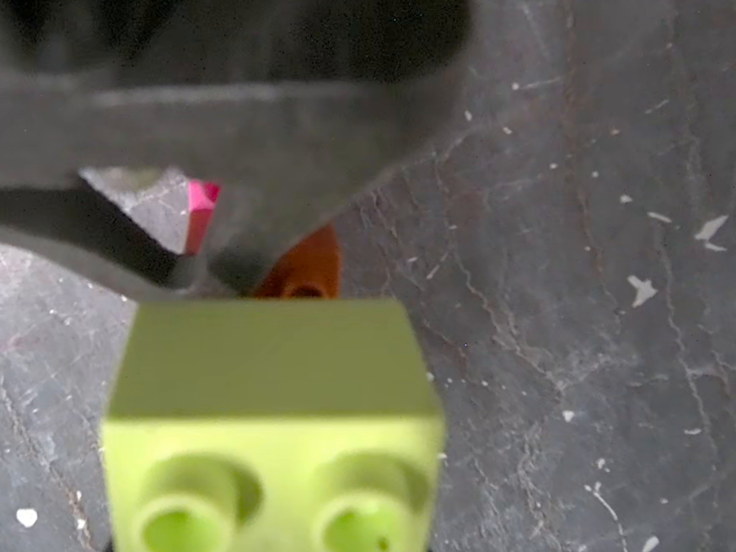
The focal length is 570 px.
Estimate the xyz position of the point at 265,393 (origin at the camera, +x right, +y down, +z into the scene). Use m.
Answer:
(-0.012, 0.012, 0.064)

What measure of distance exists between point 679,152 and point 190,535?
0.156m

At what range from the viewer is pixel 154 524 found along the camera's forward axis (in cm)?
6.3

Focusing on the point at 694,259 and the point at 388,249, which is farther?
the point at 694,259

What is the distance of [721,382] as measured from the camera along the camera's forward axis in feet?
0.702

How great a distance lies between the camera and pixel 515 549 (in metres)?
0.237

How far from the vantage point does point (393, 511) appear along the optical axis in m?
0.066

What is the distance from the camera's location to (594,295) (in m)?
0.184

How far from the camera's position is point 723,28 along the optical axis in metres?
0.151

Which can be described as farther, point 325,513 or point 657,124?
point 657,124

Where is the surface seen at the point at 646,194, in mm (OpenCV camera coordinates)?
(75, -23, 171)

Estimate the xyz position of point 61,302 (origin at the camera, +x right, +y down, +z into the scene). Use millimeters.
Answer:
(-84, 7, 146)

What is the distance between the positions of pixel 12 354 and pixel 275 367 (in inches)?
4.84

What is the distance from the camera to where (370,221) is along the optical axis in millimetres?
155

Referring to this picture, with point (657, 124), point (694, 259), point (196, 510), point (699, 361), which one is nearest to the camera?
point (196, 510)

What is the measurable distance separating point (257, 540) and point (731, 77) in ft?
0.522

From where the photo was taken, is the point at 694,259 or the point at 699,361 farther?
the point at 699,361

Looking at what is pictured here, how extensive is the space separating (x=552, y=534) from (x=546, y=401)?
0.061 meters

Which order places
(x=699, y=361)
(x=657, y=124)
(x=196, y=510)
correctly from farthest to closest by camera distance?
1. (x=699, y=361)
2. (x=657, y=124)
3. (x=196, y=510)

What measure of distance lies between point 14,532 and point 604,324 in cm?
19.8

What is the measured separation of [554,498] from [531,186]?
116 millimetres

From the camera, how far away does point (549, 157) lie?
0.519ft

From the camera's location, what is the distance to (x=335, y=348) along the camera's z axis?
7.0cm
